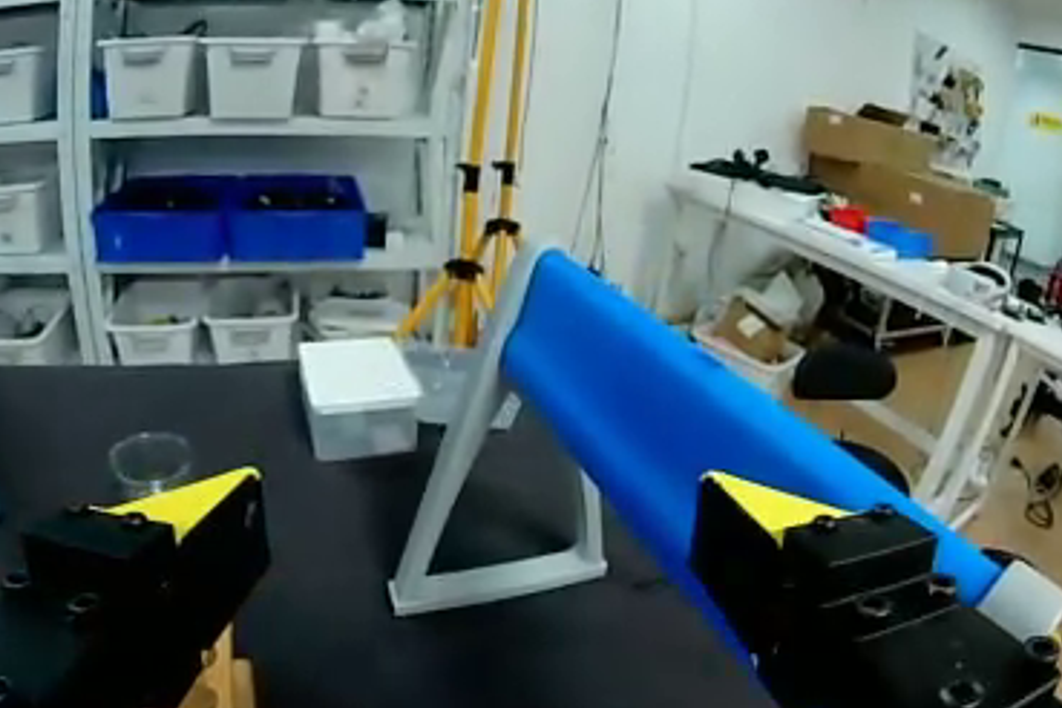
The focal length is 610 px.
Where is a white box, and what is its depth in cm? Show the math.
Location: (361, 387)
Opposite edges: (305, 403), (420, 394)
Size in pixels = √((420 - 305)² + (403 - 394)²) = 115 px
Physical size ≈ 10.6 cm
Depth = focal length × physical size / size in pixels = 610 × 10.6 / 115 = 56.2 cm
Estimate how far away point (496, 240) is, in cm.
212.4
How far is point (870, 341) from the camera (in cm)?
267.3
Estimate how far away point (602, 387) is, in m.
0.242
